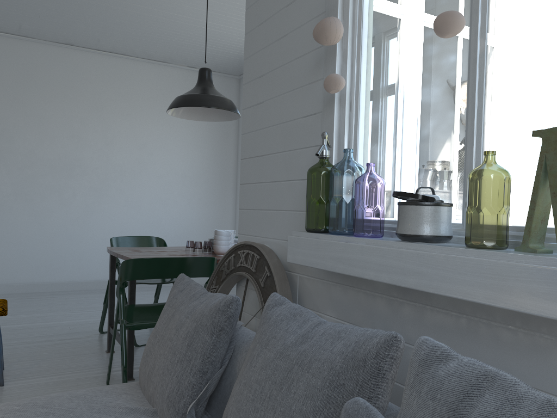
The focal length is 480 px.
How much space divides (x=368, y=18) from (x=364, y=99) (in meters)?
0.33

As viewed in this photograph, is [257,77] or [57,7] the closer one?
[257,77]

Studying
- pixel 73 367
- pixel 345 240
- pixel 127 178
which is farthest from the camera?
pixel 127 178

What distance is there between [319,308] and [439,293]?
86cm

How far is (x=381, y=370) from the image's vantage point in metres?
1.13

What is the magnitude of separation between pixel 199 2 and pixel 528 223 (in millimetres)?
5230

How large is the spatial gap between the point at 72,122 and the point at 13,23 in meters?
1.49

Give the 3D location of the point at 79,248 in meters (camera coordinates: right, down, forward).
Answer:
(-3.03, 0.47, 7.35)

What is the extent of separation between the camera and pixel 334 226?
7902 mm

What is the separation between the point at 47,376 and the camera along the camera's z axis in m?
3.63

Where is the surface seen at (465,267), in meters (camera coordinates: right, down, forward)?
(0.49, 0.13, 1.26)

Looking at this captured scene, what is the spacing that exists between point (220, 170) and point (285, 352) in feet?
23.8

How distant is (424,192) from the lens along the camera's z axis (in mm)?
1701

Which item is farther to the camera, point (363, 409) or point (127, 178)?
point (127, 178)

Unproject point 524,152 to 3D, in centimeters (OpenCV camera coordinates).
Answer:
(70, -19, 137)

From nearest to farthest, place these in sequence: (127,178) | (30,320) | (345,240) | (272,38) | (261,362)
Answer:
(261,362), (345,240), (272,38), (30,320), (127,178)

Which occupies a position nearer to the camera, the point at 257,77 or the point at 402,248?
the point at 402,248

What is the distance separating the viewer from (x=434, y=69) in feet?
5.48

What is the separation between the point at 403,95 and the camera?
1801mm

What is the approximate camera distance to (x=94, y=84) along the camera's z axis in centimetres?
739

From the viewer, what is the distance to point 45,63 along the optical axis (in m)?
7.05

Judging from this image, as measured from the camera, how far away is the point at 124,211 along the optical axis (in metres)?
7.66

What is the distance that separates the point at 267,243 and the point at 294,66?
2.99 feet
